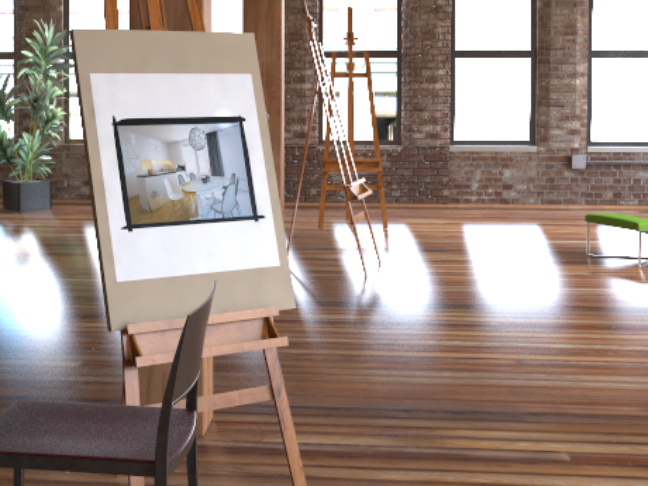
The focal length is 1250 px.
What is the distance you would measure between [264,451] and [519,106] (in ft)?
32.3

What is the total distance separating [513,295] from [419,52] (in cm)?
601

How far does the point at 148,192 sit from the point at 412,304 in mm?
4216

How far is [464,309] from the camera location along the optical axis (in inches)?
308

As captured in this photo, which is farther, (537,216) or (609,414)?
(537,216)

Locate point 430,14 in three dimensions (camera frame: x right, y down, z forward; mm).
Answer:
(1173, -2522, 13792)

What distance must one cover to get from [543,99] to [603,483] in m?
9.82

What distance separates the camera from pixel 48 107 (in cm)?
1340

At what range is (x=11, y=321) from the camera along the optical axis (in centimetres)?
720

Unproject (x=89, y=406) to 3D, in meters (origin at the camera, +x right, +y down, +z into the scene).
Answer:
(-0.49, 0.34, 2.62)

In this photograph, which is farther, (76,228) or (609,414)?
(76,228)

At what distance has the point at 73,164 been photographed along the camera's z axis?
14.2 m

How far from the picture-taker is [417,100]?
13919mm

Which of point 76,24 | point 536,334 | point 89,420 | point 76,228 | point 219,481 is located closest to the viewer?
point 89,420

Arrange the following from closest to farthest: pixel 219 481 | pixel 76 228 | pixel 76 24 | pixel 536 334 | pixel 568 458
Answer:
1. pixel 219 481
2. pixel 568 458
3. pixel 536 334
4. pixel 76 228
5. pixel 76 24

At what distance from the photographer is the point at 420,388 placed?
5.82 meters

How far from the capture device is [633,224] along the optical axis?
9.60 metres

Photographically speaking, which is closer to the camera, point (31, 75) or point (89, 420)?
point (89, 420)

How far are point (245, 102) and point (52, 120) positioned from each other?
9.71m

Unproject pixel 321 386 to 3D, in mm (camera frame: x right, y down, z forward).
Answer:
(-14, 656, 5807)

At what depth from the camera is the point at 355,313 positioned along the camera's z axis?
7.63 metres

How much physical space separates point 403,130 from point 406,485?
9.84 m

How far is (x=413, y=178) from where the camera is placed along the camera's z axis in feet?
46.0
